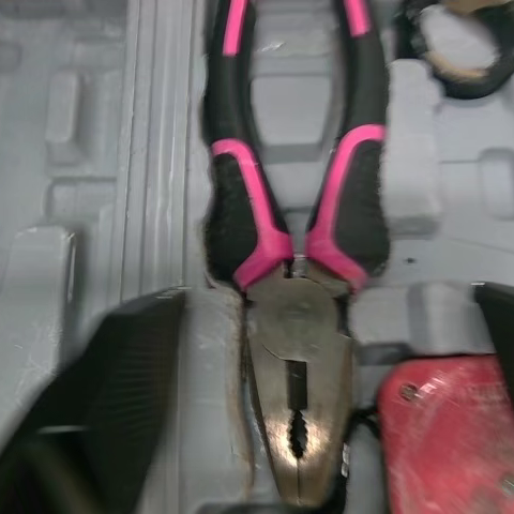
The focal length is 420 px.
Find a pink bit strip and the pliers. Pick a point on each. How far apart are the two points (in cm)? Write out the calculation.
Pink bit strip: at (272, 251), depth ≈ 11.1 cm
Pliers: at (299, 339), depth ≈ 10.7 cm
Offset in the image plane ≈ 2.4 cm
Depth offset = 11.1 - 10.7 = 0.4 cm
Distance = √(offset in the image plane² + depth offset²) = √(2.4² + 0.4²) = 2.4 cm
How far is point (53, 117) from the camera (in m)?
0.14
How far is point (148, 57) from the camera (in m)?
0.14
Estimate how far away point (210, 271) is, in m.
0.11
